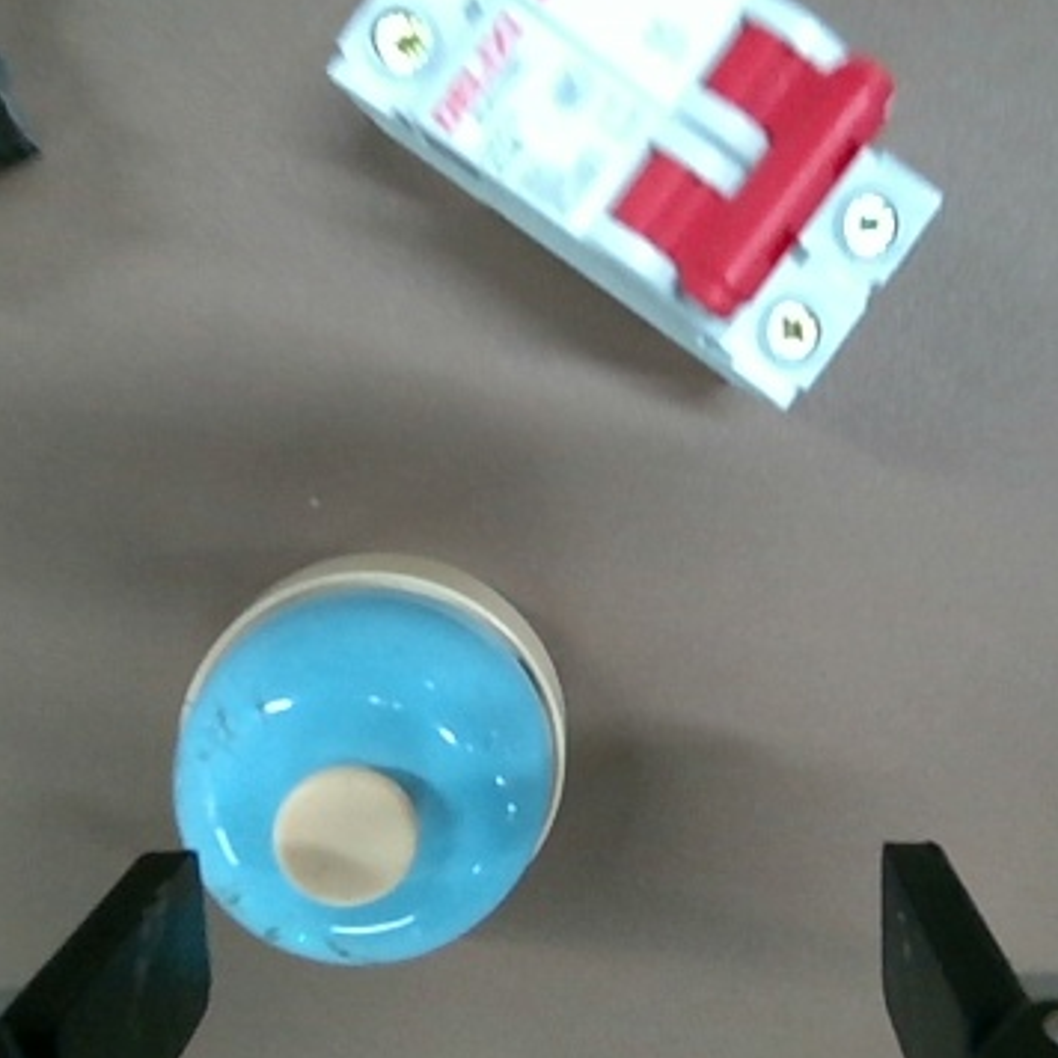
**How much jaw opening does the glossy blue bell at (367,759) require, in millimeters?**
About 58 millimeters across.

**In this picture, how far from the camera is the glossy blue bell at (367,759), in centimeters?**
Somewhere near 16.3 centimeters.

